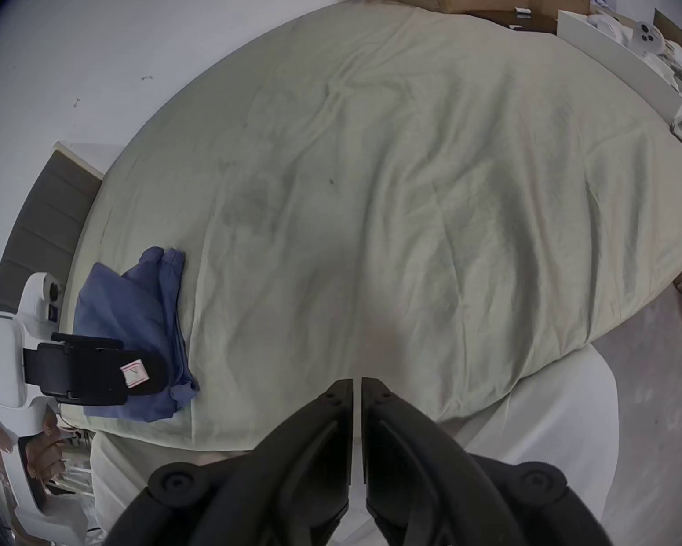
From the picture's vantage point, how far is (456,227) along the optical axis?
0.497ft

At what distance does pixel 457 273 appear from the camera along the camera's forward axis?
0.143 m

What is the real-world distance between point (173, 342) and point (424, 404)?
23.1 centimetres

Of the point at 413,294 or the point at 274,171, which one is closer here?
the point at 413,294

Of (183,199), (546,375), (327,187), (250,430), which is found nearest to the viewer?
(546,375)

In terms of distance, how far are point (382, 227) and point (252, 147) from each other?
0.207 meters

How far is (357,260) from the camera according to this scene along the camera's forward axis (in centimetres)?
16.9

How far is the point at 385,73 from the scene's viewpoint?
24.2cm

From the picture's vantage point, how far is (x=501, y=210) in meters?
0.142

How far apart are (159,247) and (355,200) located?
0.266m

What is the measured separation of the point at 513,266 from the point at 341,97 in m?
0.256

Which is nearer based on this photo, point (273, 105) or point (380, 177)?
point (380, 177)

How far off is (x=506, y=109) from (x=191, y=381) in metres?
0.384

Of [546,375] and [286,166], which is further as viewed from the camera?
[286,166]

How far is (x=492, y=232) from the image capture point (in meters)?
0.141

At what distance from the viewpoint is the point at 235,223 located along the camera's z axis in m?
0.227

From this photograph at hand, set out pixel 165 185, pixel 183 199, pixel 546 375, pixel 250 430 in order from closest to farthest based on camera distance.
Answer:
pixel 546 375
pixel 250 430
pixel 183 199
pixel 165 185

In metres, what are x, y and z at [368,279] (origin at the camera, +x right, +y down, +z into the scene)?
(0.018, 0.004, 0.162)

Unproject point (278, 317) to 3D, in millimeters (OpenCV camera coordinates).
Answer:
(-46, 32, 177)

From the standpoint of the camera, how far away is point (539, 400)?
0.104 metres

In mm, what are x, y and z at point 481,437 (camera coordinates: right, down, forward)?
(82, 98, 111)

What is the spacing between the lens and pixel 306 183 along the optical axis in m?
0.211

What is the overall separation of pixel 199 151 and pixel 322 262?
0.317 metres
